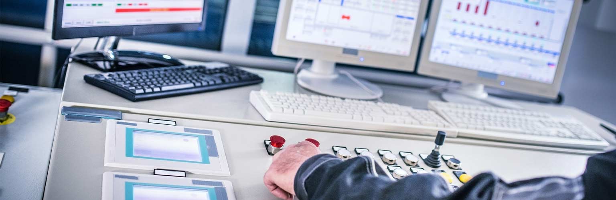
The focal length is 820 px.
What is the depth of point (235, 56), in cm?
232.4
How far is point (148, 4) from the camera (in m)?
1.887
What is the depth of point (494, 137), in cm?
188.1
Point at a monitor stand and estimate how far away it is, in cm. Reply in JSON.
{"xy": [121, 57], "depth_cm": 195.7}
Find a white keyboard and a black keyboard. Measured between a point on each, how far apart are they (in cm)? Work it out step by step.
White keyboard: pixel (348, 114), depth ≈ 178.4 cm
Black keyboard: pixel (172, 81), depth ≈ 179.4 cm
Difference in the image plane ≈ 39.0 cm
Depth difference = 179.4 - 178.4 = 1.0 cm
Distance = sqrt(difference in the image plane^2 + depth difference^2) = sqrt(39.0^2 + 1.0^2) = 39.0 cm
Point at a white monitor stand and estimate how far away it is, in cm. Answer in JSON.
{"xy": [336, 82], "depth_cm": 210.6}
